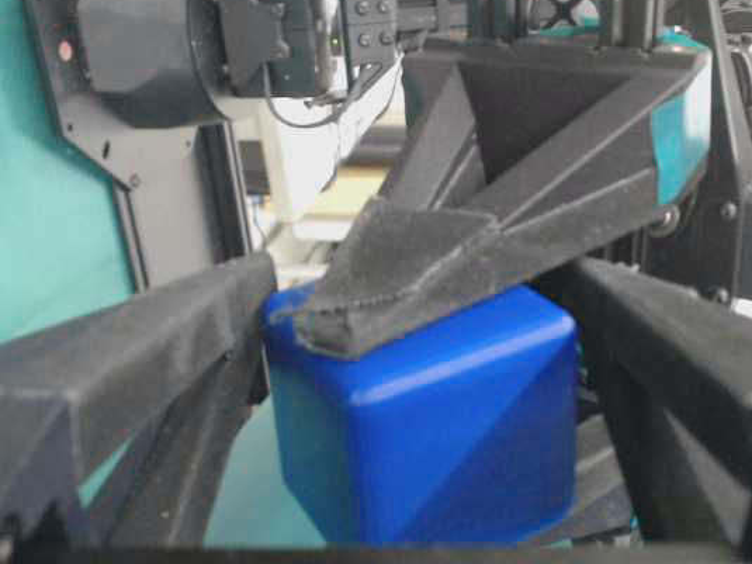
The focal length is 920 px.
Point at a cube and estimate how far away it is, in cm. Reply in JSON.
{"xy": [437, 439], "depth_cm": 13.4}
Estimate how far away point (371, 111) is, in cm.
115.1
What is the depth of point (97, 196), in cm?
57.7
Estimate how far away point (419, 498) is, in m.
0.13
